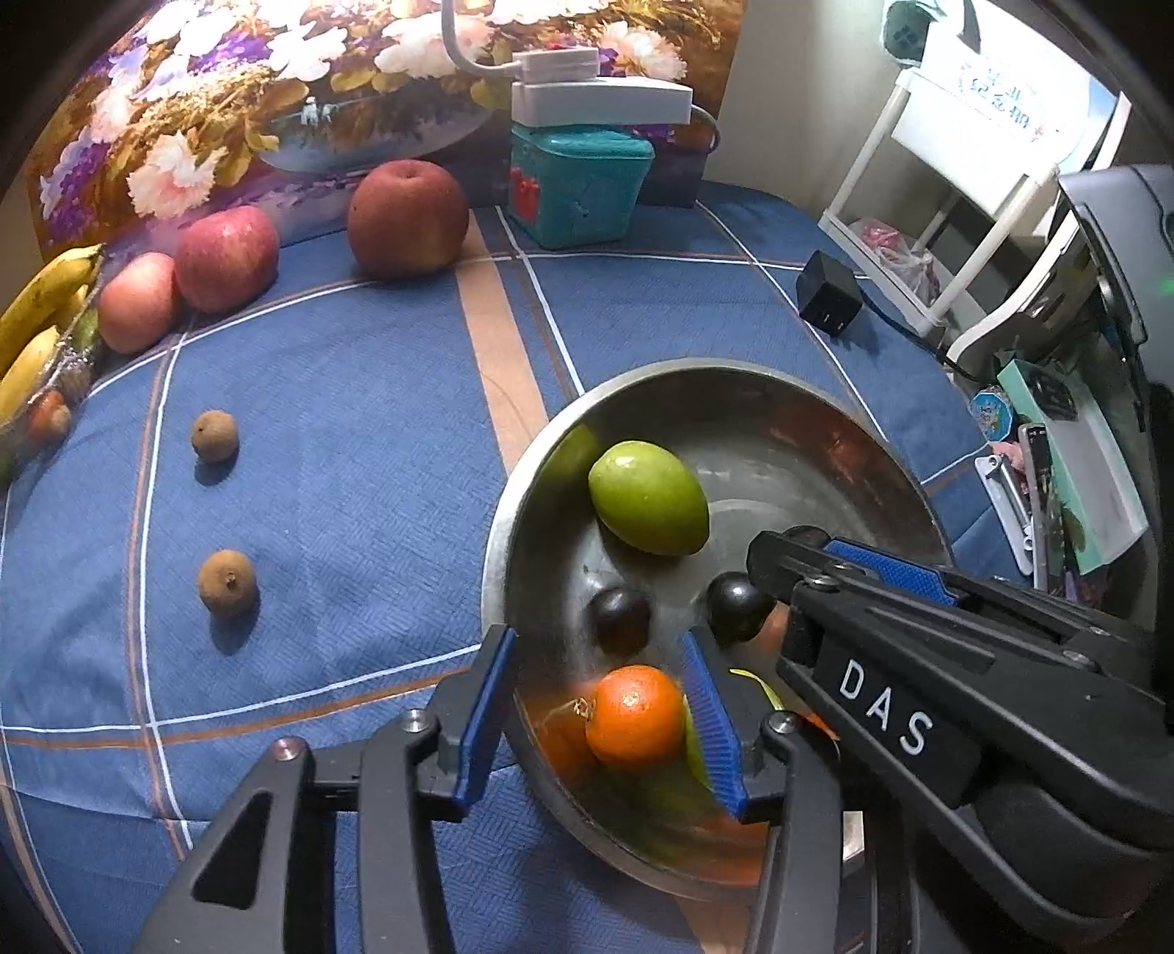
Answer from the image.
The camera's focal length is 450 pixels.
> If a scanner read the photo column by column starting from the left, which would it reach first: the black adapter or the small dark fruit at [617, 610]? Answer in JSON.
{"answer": "the small dark fruit"}
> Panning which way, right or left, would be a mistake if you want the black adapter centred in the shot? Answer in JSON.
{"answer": "left"}
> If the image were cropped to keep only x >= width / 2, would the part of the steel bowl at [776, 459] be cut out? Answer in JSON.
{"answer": "no"}
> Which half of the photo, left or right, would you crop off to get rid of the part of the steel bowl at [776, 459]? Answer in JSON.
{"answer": "right"}
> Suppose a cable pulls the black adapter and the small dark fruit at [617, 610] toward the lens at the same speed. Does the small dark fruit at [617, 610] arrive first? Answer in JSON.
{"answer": "yes"}
